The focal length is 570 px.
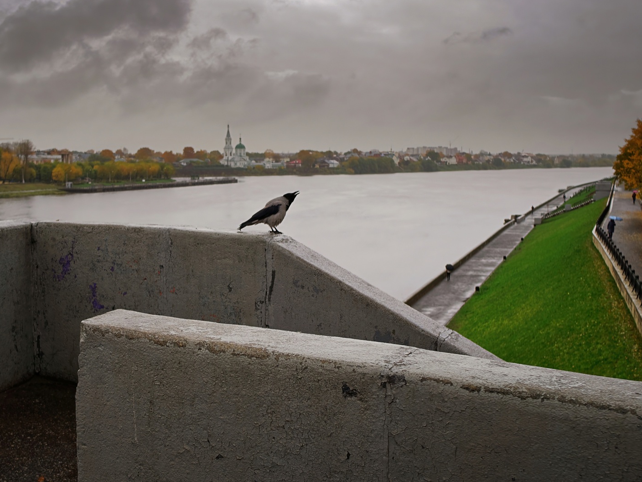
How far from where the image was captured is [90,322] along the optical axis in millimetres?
2744

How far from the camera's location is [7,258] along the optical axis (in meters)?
5.36

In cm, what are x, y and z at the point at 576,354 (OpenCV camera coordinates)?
(680, 304, 1581)

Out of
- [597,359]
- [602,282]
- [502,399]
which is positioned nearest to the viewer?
[502,399]

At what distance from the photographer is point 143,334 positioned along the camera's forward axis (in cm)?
261

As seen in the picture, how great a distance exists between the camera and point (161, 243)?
17.2ft

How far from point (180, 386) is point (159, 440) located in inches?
12.1

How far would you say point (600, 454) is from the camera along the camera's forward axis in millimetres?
1946

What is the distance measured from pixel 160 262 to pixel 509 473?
3886mm

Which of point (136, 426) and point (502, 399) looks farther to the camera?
point (136, 426)

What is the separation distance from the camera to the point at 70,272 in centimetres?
556

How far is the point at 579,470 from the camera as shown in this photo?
198 cm

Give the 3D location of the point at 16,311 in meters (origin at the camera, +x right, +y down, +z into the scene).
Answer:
(-3.06, 0.71, 5.51)

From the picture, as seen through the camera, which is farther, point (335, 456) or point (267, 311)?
point (267, 311)

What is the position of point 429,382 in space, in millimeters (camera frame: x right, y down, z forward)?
(398, 522, 2149)

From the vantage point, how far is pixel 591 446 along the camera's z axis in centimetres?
195

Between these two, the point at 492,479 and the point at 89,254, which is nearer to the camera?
the point at 492,479

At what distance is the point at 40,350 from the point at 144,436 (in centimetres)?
374

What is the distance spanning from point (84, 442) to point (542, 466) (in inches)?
82.2

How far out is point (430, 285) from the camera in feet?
111

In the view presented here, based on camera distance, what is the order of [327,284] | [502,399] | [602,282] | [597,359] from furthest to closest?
[602,282]
[597,359]
[327,284]
[502,399]

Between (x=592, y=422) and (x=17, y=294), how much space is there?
5309 millimetres

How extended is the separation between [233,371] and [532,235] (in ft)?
175
